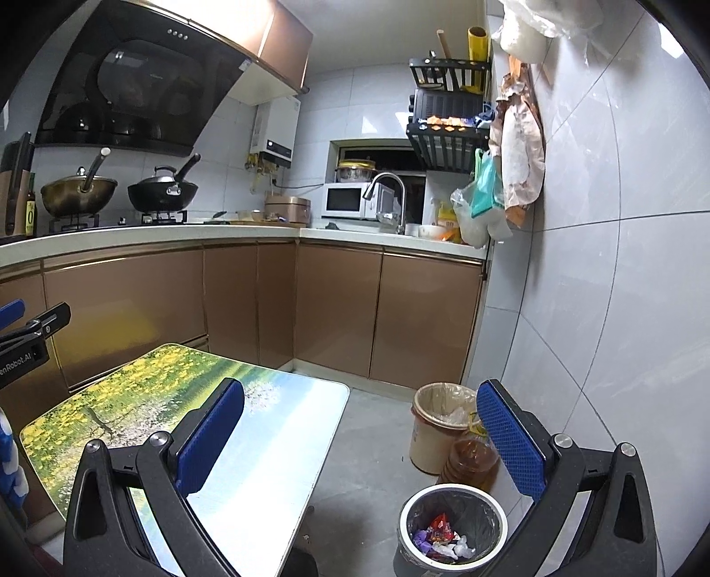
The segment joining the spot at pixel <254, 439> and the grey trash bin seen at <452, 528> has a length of 0.573 m.
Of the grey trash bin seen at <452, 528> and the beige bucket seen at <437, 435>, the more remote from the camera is the beige bucket.
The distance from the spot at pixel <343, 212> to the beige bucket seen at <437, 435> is 1.499 m.
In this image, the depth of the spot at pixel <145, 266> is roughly 0.598 m.
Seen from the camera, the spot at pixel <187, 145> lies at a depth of 1.017 m.
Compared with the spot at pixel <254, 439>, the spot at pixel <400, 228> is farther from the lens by 1.137 m.
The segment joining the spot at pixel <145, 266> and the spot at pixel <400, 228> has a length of 1.309 m.
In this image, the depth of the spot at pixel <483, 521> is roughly 0.451 m.
